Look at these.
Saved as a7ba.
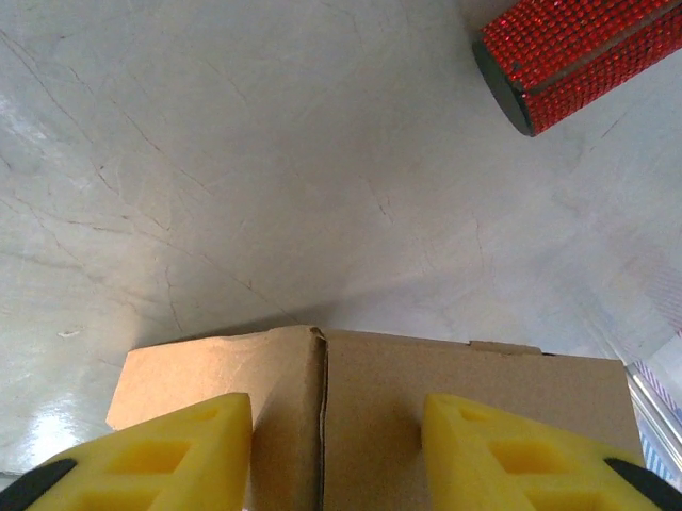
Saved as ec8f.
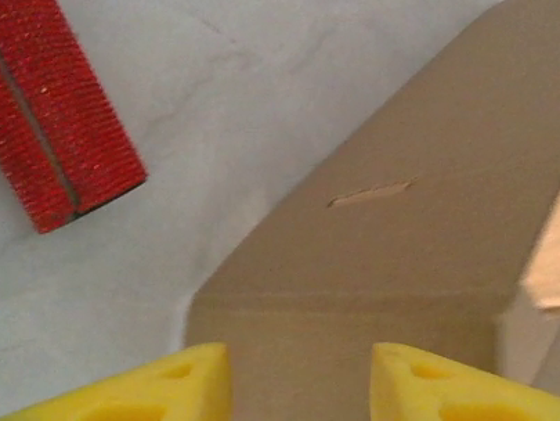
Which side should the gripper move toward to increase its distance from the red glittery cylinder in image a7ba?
left

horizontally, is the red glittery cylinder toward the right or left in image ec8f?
left

